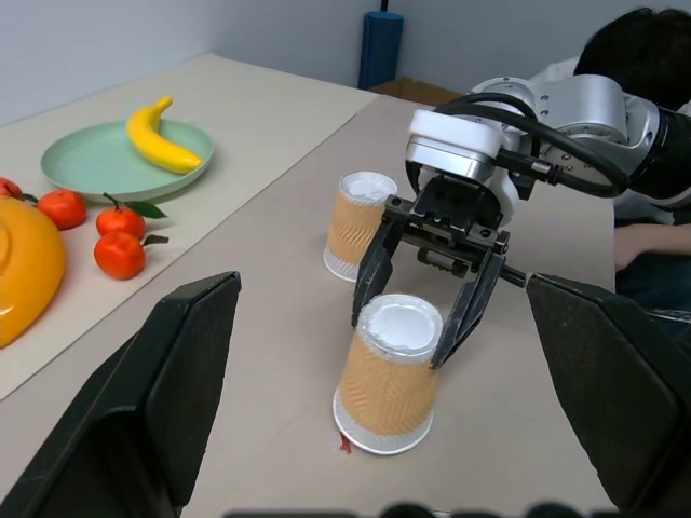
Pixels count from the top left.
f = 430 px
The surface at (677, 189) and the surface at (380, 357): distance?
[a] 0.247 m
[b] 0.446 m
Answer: a
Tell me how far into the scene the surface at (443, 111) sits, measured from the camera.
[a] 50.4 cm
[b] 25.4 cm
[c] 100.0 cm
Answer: b
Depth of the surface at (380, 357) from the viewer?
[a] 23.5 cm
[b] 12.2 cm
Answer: a
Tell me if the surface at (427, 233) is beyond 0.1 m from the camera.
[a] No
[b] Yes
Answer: b
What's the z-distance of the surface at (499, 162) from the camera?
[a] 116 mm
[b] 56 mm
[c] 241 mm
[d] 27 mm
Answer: c
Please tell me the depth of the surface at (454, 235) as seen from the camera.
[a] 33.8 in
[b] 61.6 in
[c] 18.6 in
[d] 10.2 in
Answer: d
